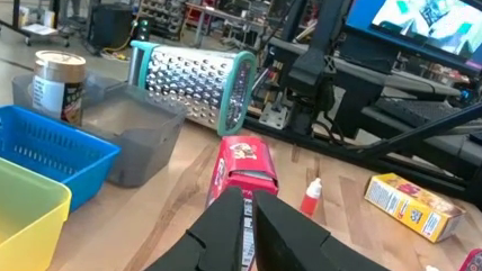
[request] How far ahead along the tool axis is the red carton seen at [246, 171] from the TCP?
(A) 9.6 cm
(B) 16.0 cm
(C) 26.7 cm
[reply] B
